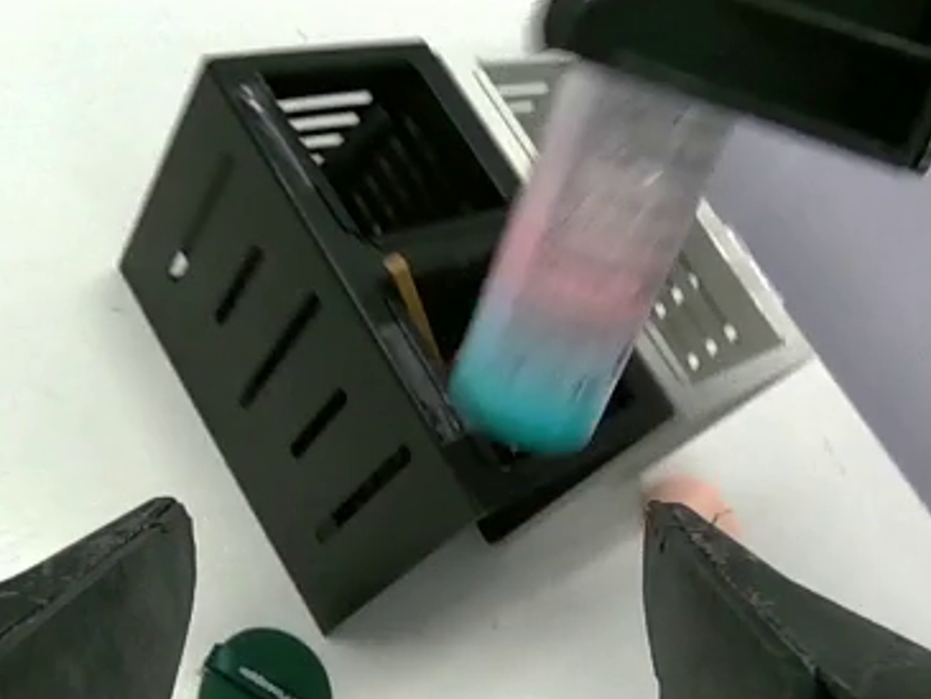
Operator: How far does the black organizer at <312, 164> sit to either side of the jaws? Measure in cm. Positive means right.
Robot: -4.4
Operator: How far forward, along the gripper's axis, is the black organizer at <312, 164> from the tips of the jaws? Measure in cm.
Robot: 20.6
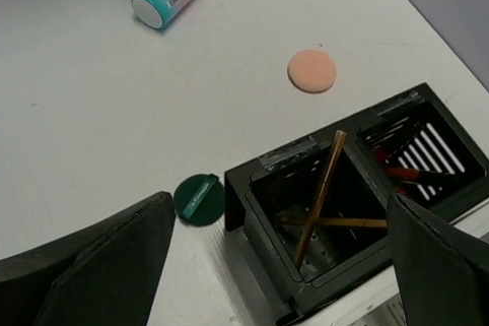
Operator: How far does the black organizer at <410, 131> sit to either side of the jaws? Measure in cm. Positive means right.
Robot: 10.6
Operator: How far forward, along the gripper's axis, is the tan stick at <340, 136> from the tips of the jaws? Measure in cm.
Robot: 11.3
